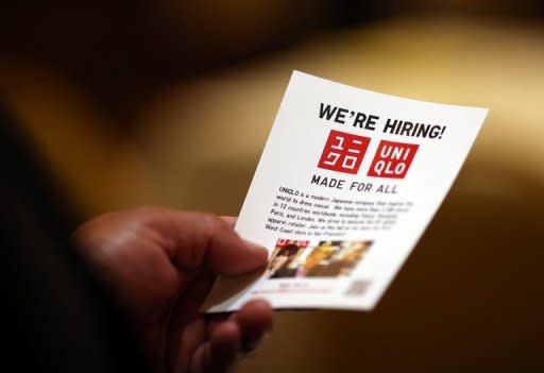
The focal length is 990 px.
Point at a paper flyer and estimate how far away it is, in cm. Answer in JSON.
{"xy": [344, 192], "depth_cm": 46.7}
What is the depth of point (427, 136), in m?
0.464
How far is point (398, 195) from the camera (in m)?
0.475
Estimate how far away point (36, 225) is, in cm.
33.8
